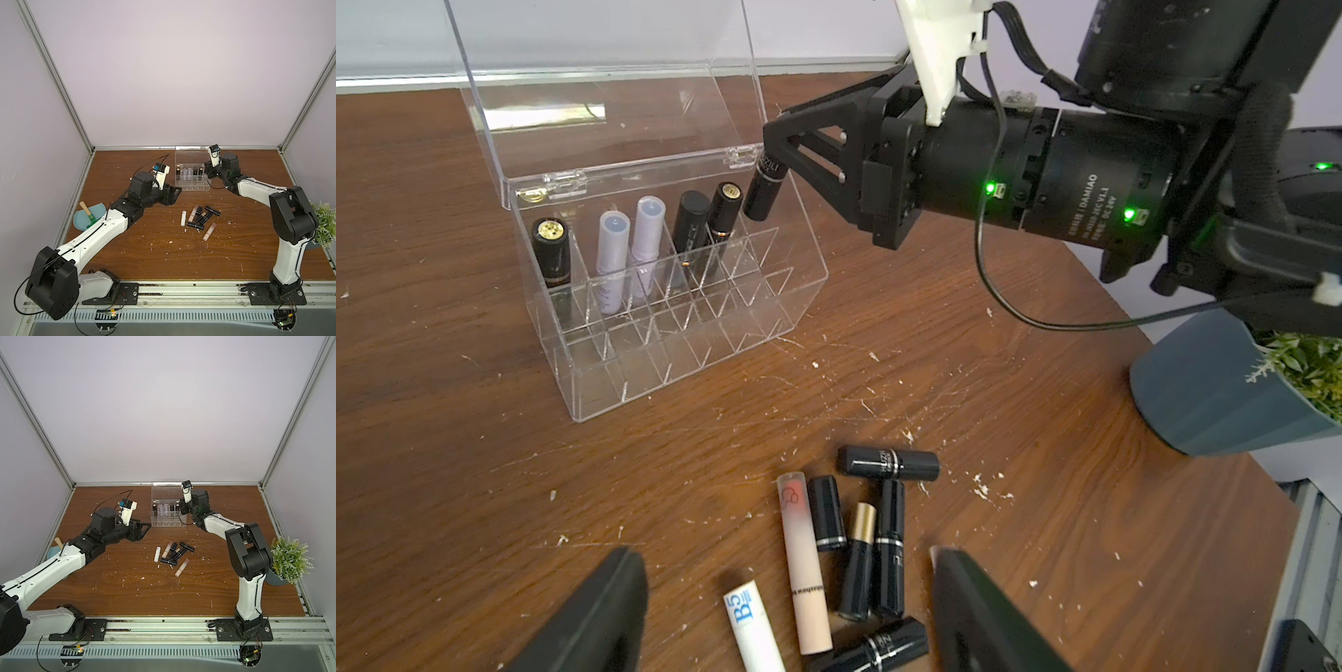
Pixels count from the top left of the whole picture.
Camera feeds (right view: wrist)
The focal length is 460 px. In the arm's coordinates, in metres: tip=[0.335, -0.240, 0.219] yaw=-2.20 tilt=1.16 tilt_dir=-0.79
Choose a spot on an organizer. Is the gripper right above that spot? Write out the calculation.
Organizer: pixel (688, 365)
Spot straight below the gripper: (652, 634)
Gap right in the image ≈ -0.001 m
Gap up in the image ≈ 0.143 m
Image right, in the arm's axes = (cos(yaw), sin(yaw)) = (cos(-2.20), sin(-2.20)) = (-0.589, -0.808)
Image up, in the arm's axes = (-sin(yaw), cos(yaw)) = (0.808, -0.589)
Move = gap right · image right + gap up · image up = -0.001 · (-0.589, -0.808) + 0.143 · (0.808, -0.589) = (0.116, -0.083) m
Goal = tip + move = (0.335, -0.240) + (0.116, -0.083) = (0.451, -0.323) m
Distance to move = √(0.116² + (-0.083)²) = 0.143 m
Lined up (within 0.02 m)? 0.143 ≥ 0.02, so no
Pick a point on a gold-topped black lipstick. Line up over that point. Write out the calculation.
Gold-topped black lipstick: pixel (726, 210)
Spot straight below the gripper: (652, 634)
Gap right in the image ≈ 0.003 m
Gap up in the image ≈ 0.221 m
Image right, in the arm's axes = (cos(yaw), sin(yaw)) = (cos(-2.20), sin(-2.20)) = (-0.589, -0.808)
Image up, in the arm's axes = (-sin(yaw), cos(yaw)) = (0.808, -0.589)
Move = gap right · image right + gap up · image up = 0.003 · (-0.589, -0.808) + 0.221 · (0.808, -0.589) = (0.177, -0.133) m
Goal = tip + move = (0.335, -0.240) + (0.177, -0.133) = (0.512, -0.373) m
Distance to move = √(0.177² + (-0.133)²) = 0.221 m
Already lined up (within 0.02 m)? 0.221 ≥ 0.02, so no
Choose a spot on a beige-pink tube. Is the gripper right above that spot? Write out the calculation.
Beige-pink tube: pixel (806, 598)
Spot straight below the gripper: (652, 634)
Gap right in the image ≈ 0.081 m
Gap up in the image ≈ 0.017 m
Image right, in the arm's axes = (cos(yaw), sin(yaw)) = (cos(-2.20), sin(-2.20)) = (-0.589, -0.808)
Image up, in the arm's axes = (-sin(yaw), cos(yaw)) = (0.808, -0.589)
Move = gap right · image right + gap up · image up = 0.081 · (-0.589, -0.808) + 0.017 · (0.808, -0.589) = (-0.034, -0.075) m
Goal = tip + move = (0.335, -0.240) + (-0.034, -0.075) = (0.301, -0.315) m
Distance to move = √((-0.034)² + (-0.075)²) = 0.082 m
Lined up (within 0.02 m)? 0.082 ≥ 0.02, so no
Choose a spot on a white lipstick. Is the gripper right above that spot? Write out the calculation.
White lipstick: pixel (753, 625)
Spot straight below the gripper: (652, 634)
Gap right in the image ≈ 0.050 m
Gap up in the image ≈ 0.004 m
Image right, in the arm's axes = (cos(yaw), sin(yaw)) = (cos(-2.20), sin(-2.20)) = (-0.589, -0.808)
Image up, in the arm's axes = (-sin(yaw), cos(yaw)) = (0.808, -0.589)
Move = gap right · image right + gap up · image up = 0.050 · (-0.589, -0.808) + 0.004 · (0.808, -0.589) = (-0.026, -0.043) m
Goal = tip + move = (0.335, -0.240) + (-0.026, -0.043) = (0.309, -0.283) m
Distance to move = √((-0.026)² + (-0.043)²) = 0.050 m
Lined up (within 0.02 m)? 0.050 ≥ 0.02, so no
